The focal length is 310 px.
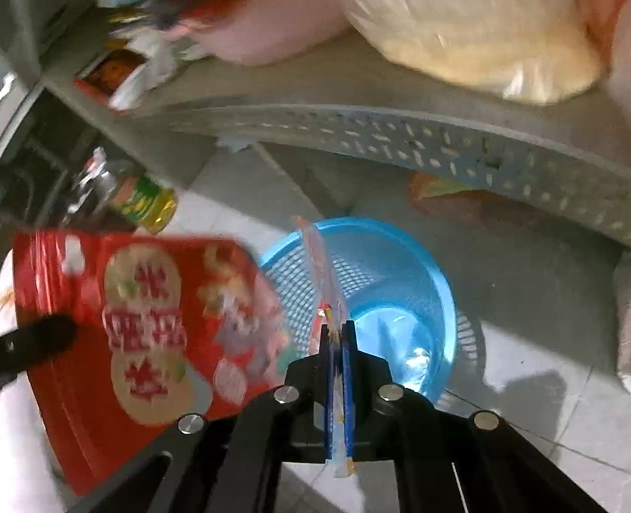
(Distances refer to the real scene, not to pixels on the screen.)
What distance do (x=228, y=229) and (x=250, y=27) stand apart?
1.963 feet

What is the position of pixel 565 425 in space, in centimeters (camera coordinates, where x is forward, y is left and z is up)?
(27.7, -35.2, -24.2)

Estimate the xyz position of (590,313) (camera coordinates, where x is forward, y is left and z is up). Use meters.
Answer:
(0.318, -0.412, -0.085)

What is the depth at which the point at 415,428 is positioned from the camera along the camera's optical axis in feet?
0.200

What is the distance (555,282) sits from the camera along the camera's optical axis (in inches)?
14.41

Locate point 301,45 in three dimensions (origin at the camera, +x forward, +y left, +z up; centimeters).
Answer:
(23.6, 1.6, 19.5)

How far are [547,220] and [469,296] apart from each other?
0.637 feet

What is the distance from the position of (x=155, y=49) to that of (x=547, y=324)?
87.1 centimetres

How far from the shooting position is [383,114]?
0.169m

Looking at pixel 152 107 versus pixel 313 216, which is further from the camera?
pixel 313 216

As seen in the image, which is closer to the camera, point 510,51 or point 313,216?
point 510,51

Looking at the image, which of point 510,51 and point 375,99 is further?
point 375,99

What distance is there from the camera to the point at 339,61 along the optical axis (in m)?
0.197

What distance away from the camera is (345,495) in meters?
0.388

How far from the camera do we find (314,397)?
0.079 m

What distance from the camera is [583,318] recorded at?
0.321m

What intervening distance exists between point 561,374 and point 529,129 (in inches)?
15.63

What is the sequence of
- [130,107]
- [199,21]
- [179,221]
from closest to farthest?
1. [199,21]
2. [130,107]
3. [179,221]

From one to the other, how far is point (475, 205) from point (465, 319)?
173 millimetres

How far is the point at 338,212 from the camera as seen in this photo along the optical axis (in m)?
0.569

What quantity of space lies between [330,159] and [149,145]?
0.581 m

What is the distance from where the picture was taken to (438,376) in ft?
0.715

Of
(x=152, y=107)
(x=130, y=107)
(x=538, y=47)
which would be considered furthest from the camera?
(x=130, y=107)
